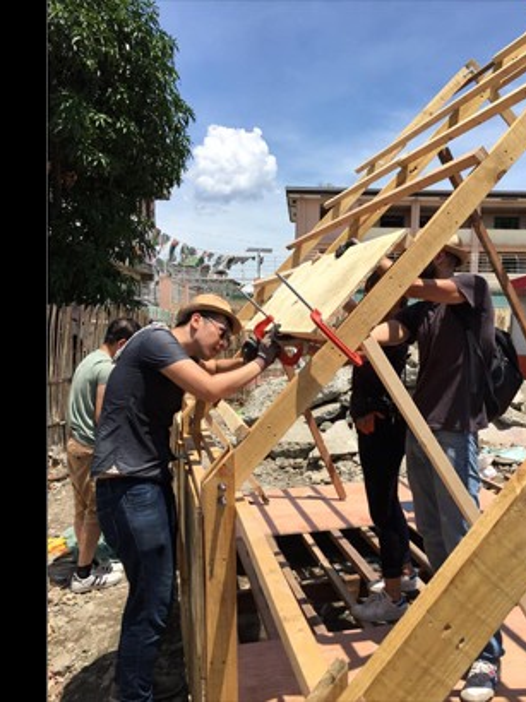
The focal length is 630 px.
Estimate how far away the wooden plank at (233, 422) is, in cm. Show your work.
Opposite edges: (217, 404), (243, 438)
True size ≈ 25.1 cm
Size in pixels = √((243 - 217)² + (438 - 404)²) = 43 px
Distance from the camera = focal length × true size / size in pixels = 630 × 25.1 / 43 = 367.7 cm
